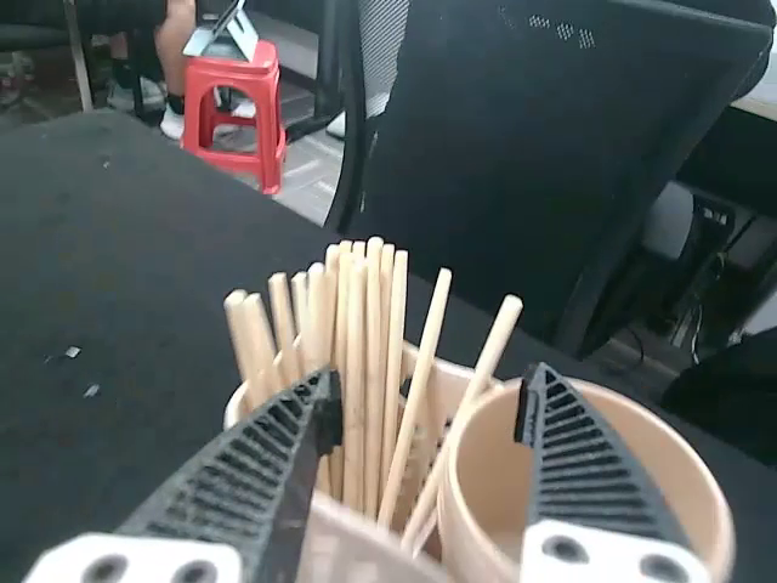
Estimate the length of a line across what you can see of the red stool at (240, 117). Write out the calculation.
Physical size ≈ 23.4 cm
Endpoints: (185, 117), (279, 117)
Apparent size = 279 - 185 = 94 px
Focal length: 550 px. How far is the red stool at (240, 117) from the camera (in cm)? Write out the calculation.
Depth = focal length × physical size / apparent size = 550 × 23.4 / 94 = 136.9 cm
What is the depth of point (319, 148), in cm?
166.0
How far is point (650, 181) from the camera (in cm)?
55.4
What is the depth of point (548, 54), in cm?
53.3
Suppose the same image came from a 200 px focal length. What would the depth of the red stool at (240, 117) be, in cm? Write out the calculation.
Depth = focal length × physical size / apparent size = 200 × 23.4 / 94 = 49.8 cm
